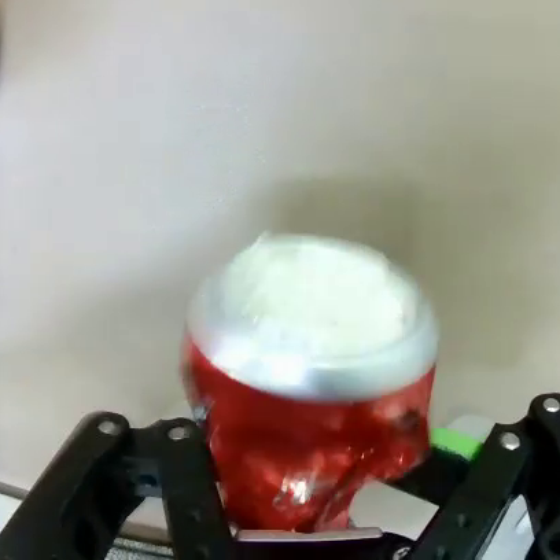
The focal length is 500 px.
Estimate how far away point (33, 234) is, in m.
0.15
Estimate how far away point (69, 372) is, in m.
0.18
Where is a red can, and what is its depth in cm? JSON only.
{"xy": [310, 353], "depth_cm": 10.5}
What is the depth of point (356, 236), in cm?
14.7
